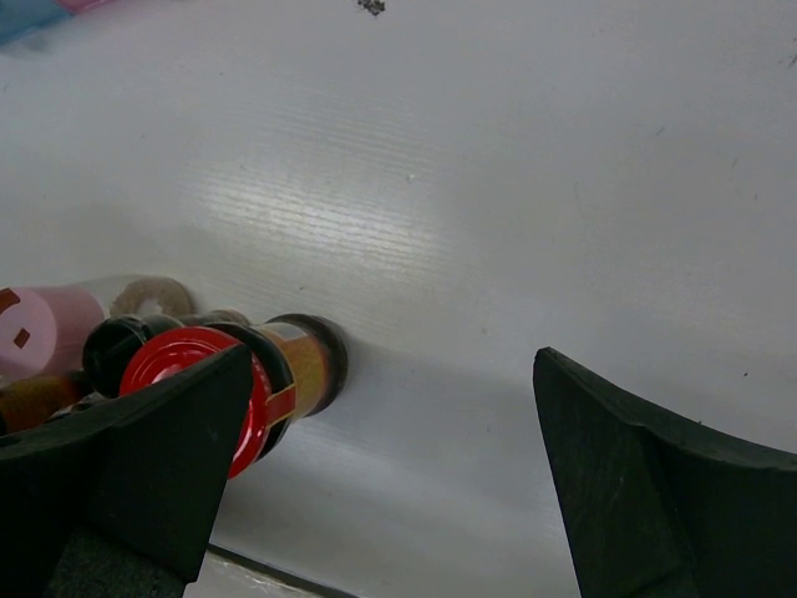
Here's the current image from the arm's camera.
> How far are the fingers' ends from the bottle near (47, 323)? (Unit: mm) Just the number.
194
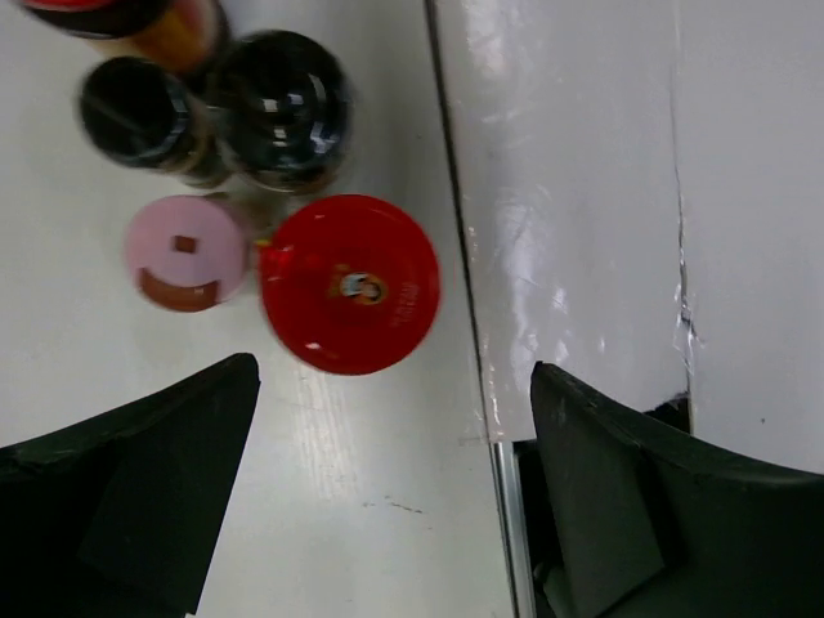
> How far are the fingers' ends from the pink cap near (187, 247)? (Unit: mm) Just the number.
106
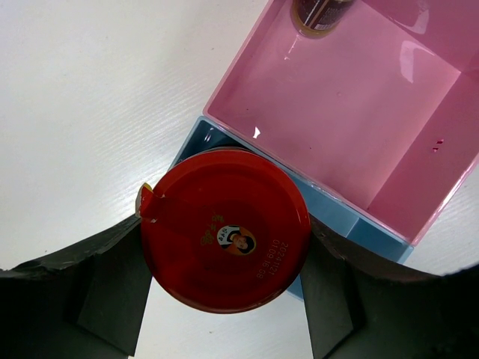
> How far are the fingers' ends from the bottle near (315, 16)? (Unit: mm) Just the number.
155
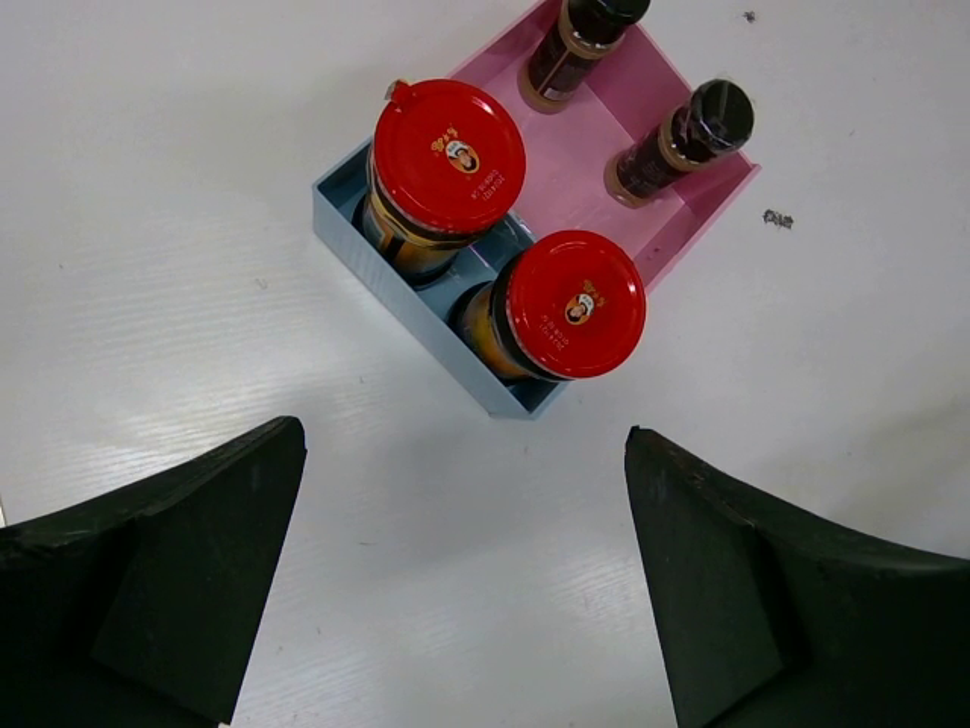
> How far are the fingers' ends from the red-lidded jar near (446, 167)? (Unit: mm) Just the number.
138
